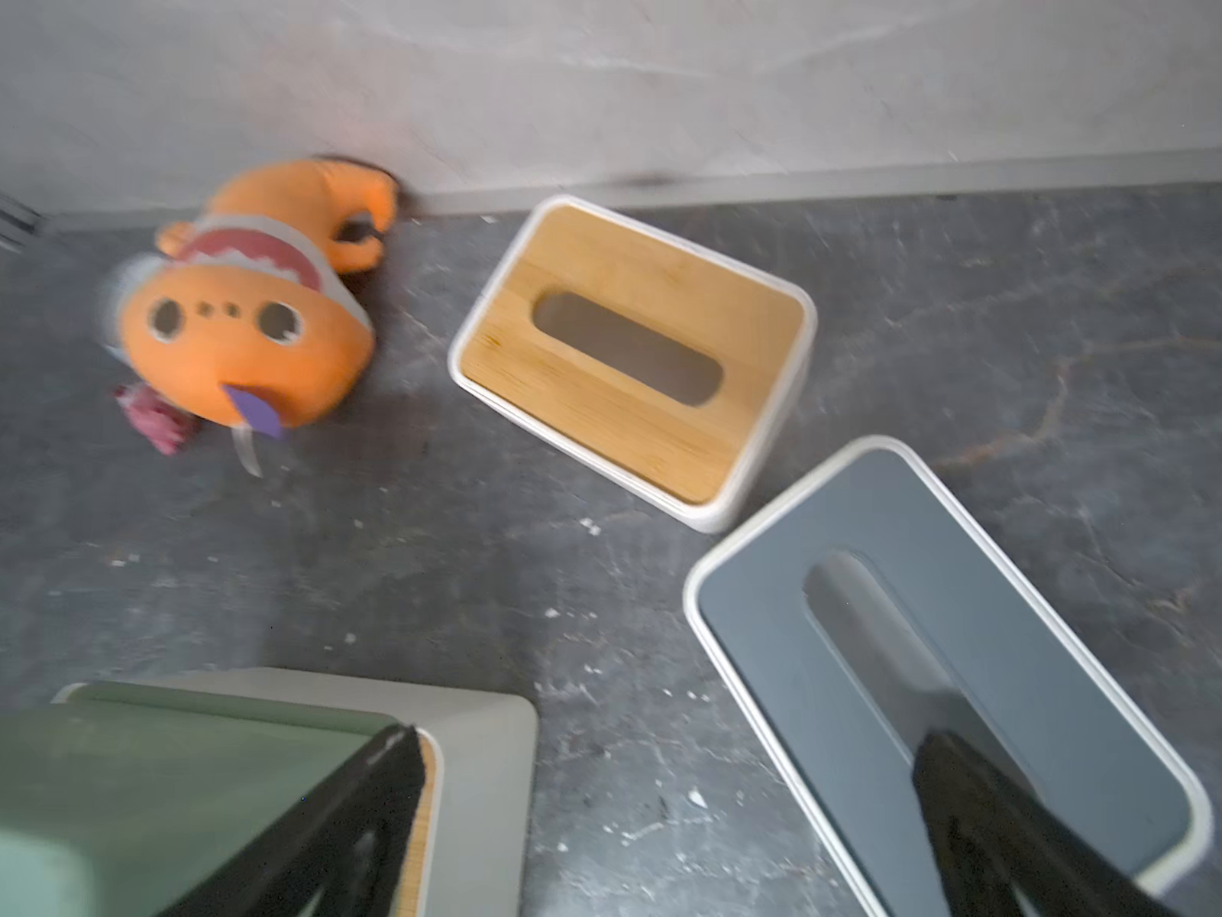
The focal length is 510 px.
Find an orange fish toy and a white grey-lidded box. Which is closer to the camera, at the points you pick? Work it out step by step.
Orange fish toy: pixel (237, 322), depth ~ 29.2 cm
White grey-lidded box: pixel (874, 628), depth ~ 21.9 cm
Depths: 21.9 < 29.2
Closer: white grey-lidded box
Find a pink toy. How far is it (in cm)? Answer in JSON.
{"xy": [156, 418], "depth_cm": 37.1}
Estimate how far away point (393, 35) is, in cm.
30.6
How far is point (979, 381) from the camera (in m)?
0.294
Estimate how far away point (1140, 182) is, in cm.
30.5
